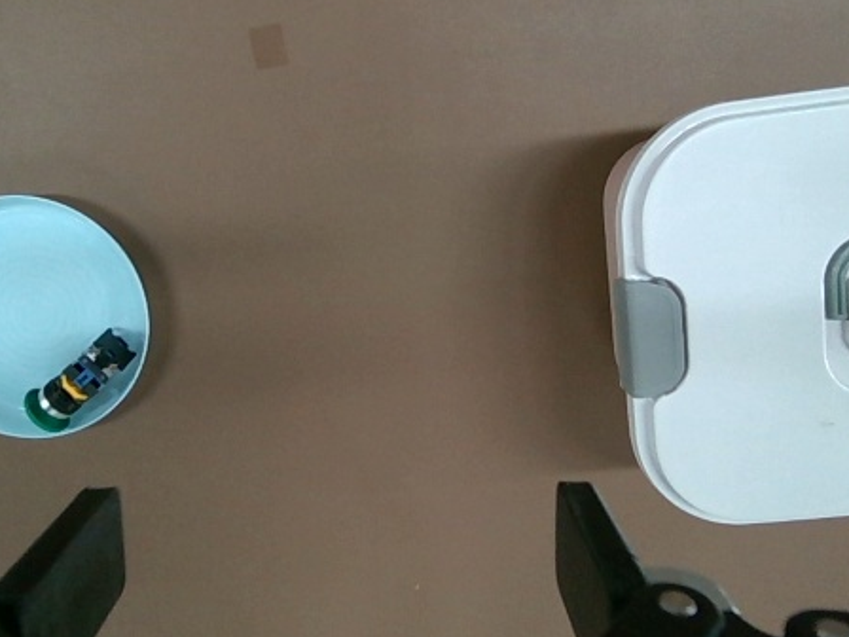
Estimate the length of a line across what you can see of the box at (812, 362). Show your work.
Physical size ≈ 23.5 cm
Edge pixels: (794, 95), (823, 518)
Size in the image = √((823 - 794)² + (518 - 95)²) = 424 px
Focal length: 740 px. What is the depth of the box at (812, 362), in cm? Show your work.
Depth = focal length × physical size / size in the image = 740 × 23.5 / 424 = 41.0 cm
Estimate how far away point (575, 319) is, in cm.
54.9
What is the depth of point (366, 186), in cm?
53.8
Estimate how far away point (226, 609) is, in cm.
59.0
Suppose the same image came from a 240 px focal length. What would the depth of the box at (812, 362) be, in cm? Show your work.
Depth = focal length × physical size / size in the image = 240 × 23.5 / 424 = 13.3 cm
